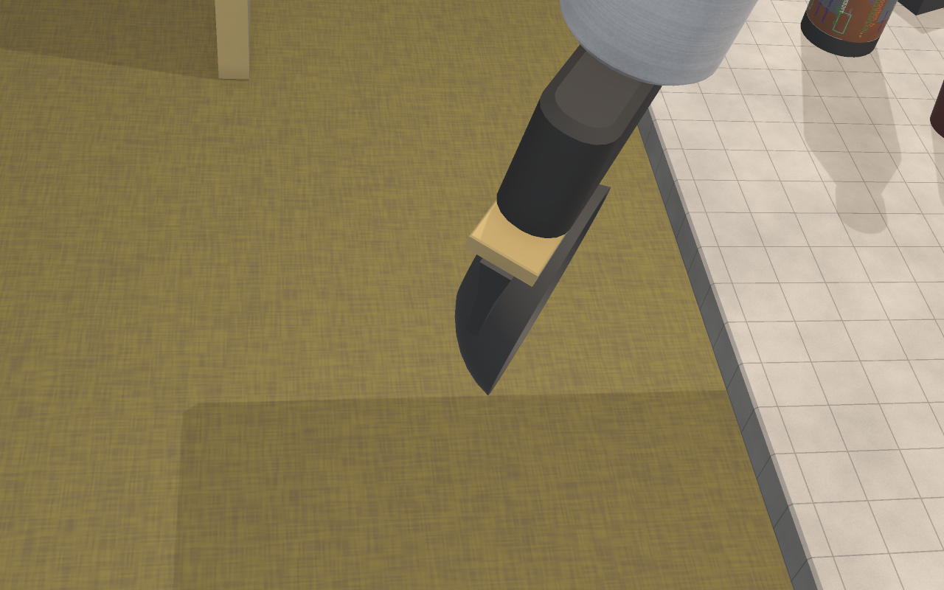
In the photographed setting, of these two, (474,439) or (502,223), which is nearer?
(502,223)

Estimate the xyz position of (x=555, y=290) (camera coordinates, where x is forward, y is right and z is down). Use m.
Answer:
(1.939, 0.147, -0.008)

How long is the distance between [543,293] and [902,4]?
768 millimetres

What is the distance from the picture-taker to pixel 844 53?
92.7 cm

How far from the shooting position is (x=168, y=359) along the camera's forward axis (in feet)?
5.688

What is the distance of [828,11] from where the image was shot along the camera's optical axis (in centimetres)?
91.1

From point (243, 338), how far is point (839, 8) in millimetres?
1145

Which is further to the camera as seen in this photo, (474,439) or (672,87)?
(474,439)

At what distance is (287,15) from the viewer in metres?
2.370

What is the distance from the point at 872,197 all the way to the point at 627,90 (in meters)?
0.557

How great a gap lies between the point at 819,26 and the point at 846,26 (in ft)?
0.075

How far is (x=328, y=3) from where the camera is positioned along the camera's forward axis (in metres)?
2.420

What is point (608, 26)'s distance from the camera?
1.008 ft

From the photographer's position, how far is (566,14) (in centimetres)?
32.0

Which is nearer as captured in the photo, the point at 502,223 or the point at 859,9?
the point at 502,223

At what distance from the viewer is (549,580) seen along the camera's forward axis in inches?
61.63

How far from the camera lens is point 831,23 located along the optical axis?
91.4cm

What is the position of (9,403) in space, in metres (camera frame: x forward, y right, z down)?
(1.643, -0.687, 0.162)

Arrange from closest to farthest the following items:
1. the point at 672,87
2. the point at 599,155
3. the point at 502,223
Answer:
the point at 599,155
the point at 502,223
the point at 672,87

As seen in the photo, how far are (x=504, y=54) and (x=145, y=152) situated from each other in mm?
797

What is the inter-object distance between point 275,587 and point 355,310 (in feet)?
1.683

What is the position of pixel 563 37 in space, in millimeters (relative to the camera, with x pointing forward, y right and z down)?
(2448, 202, -569)

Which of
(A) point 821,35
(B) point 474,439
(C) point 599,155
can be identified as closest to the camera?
(C) point 599,155
